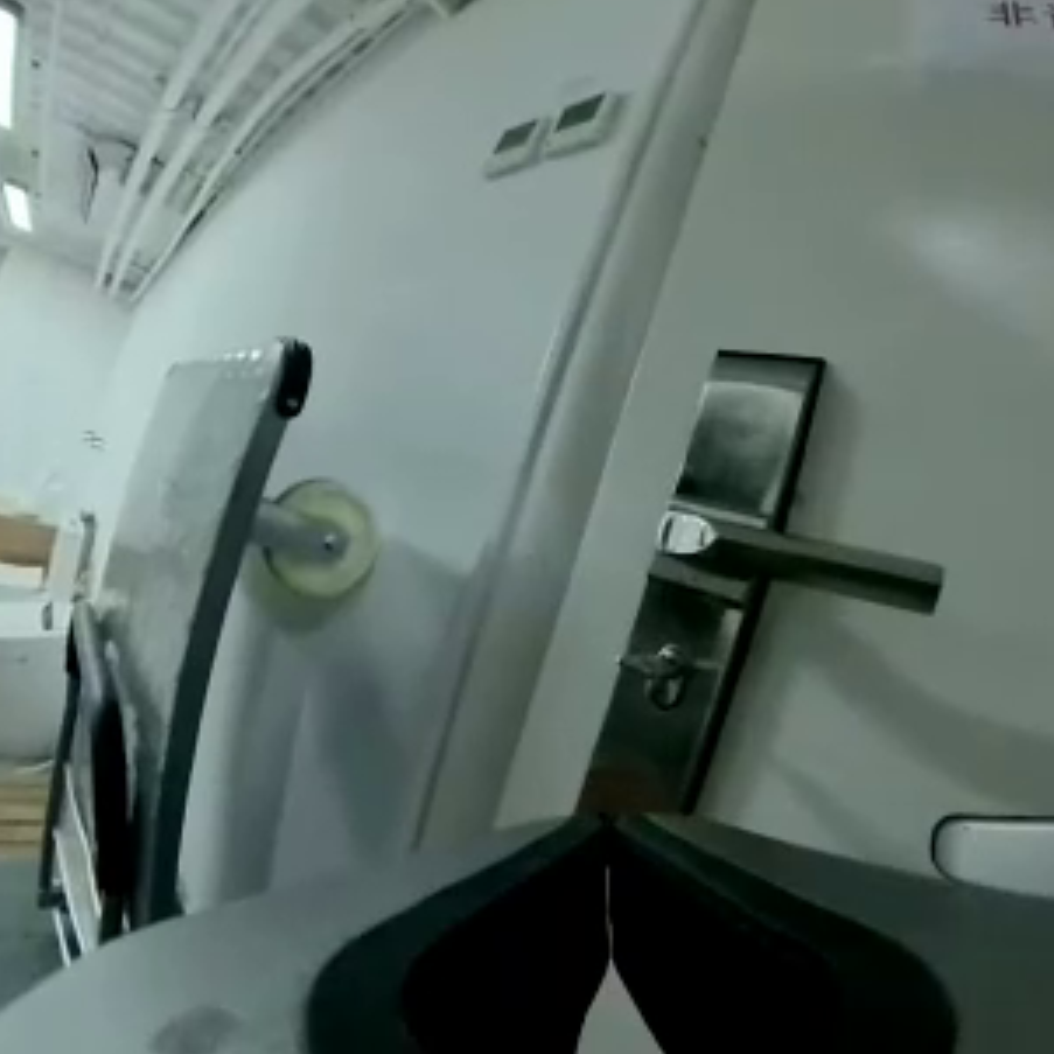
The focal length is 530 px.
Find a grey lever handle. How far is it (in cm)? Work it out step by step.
Location: (712, 544)
Edge pixels: (658, 533), (935, 594)
Size in pixels = √((935 − 658)² + (594 − 533)²) = 284 px
True size ≈ 12.0 cm
Distance from the camera = focal length × true size / size in pixels = 530 × 12.0 / 284 = 22.4 cm
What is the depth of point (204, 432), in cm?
48.3
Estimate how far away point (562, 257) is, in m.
0.486
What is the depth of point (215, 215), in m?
2.065
